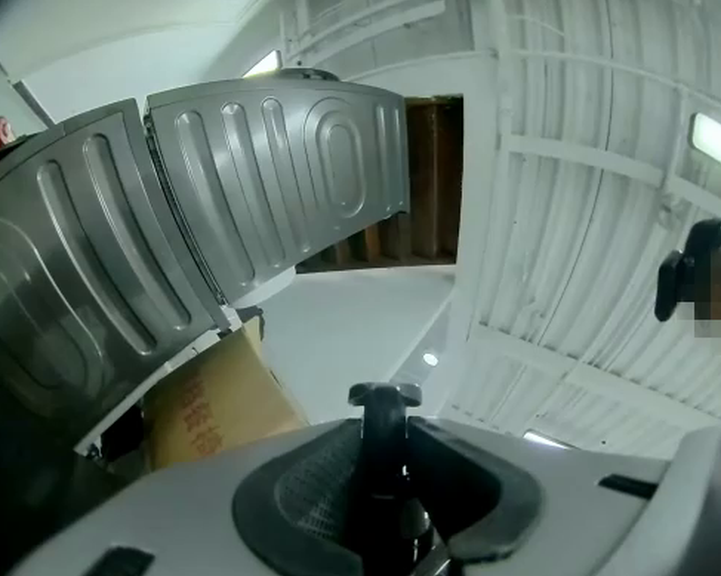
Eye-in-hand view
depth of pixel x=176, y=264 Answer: 0.39 meters
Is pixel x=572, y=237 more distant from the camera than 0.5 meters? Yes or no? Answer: yes
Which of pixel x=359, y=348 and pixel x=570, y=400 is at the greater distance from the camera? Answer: pixel x=570, y=400
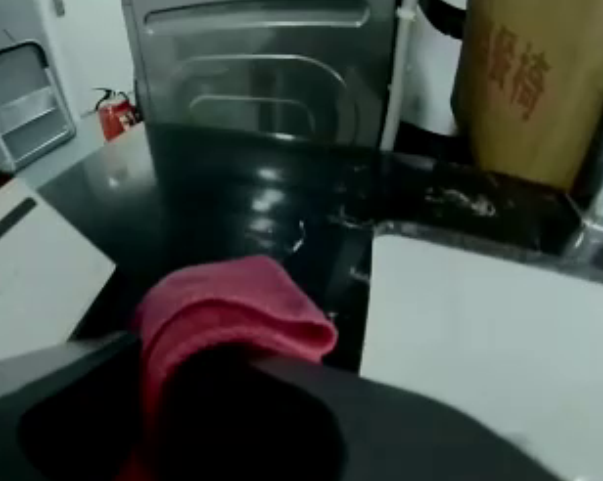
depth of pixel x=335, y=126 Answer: 0.54 meters
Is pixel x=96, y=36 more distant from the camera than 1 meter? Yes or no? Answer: yes
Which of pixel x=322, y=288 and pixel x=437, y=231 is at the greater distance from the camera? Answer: pixel x=437, y=231
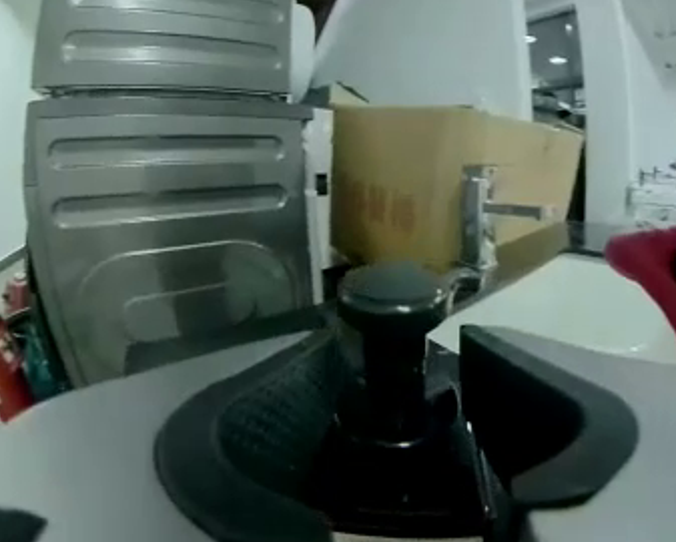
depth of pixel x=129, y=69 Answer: 0.39 meters
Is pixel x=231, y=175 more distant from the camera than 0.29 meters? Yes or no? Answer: yes
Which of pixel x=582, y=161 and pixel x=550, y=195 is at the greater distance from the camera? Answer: pixel x=582, y=161
